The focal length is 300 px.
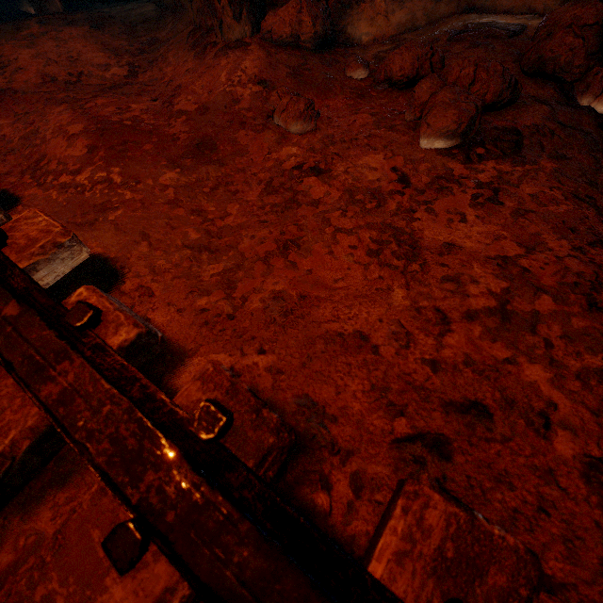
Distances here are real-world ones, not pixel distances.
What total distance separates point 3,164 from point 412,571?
2395mm

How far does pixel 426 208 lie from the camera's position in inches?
41.8

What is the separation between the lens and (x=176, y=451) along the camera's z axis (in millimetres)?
440

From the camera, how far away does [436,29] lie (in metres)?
1.74

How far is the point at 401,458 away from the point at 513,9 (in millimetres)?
2311

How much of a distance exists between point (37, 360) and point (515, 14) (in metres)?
2.53

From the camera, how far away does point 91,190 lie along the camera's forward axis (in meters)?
1.31

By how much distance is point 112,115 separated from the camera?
1623mm

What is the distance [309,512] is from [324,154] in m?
1.25

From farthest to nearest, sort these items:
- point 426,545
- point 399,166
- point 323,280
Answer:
1. point 399,166
2. point 323,280
3. point 426,545

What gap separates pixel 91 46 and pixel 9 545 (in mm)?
3195

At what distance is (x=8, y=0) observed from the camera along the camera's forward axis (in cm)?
344

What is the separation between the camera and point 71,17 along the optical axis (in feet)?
8.75

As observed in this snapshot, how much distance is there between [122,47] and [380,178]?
264cm

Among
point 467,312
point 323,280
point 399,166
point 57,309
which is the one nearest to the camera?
point 57,309

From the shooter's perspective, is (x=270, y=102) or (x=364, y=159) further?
(x=270, y=102)

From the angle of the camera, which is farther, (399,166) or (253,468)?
(399,166)

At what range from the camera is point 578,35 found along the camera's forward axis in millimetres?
1210

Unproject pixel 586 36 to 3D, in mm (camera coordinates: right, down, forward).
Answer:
(1139, -1060, 1205)

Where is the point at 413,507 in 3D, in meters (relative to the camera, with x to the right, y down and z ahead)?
(0.17, 0.31, 0.46)

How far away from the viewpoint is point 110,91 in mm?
1969

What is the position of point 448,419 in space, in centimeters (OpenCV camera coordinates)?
(30, 24, 62)

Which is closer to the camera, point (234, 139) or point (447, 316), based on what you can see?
point (447, 316)
